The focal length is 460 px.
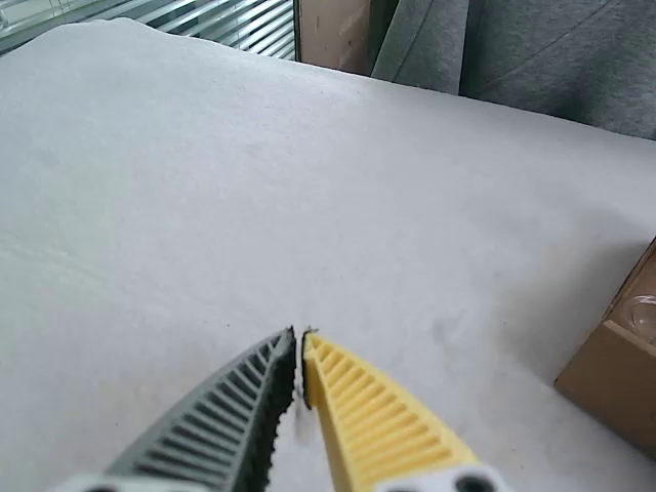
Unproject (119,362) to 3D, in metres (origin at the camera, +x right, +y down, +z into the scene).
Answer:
(-0.085, 0.051, 0.199)

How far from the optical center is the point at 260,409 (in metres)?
0.10

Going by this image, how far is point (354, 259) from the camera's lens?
9.74 inches

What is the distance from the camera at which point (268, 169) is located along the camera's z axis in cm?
29.2

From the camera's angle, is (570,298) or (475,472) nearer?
(475,472)

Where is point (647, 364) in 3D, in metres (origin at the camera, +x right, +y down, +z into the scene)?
(0.119, 0.044, 0.168)

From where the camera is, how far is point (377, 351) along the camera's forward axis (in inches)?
8.35

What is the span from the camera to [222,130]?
0.32 metres

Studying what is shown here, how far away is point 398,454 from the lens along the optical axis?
3.48 inches

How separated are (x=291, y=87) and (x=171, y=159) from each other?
0.12m

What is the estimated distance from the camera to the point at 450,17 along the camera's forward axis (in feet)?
1.24

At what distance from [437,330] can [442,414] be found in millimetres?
41

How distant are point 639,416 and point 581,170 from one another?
0.18m

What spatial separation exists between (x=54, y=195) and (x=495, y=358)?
0.25 m

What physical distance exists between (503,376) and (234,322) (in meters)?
0.12

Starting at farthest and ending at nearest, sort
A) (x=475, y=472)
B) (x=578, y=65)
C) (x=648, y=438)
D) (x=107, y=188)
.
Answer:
(x=578, y=65) > (x=107, y=188) > (x=648, y=438) > (x=475, y=472)

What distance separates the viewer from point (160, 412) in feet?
0.61

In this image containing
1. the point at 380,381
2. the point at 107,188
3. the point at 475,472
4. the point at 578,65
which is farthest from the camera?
the point at 578,65

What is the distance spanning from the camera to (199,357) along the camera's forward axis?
20.3cm

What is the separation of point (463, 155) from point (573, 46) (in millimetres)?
145

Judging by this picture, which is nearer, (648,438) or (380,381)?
(380,381)

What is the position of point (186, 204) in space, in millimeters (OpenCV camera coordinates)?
(-75, -22, 264)

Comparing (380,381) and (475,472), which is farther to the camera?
(380,381)
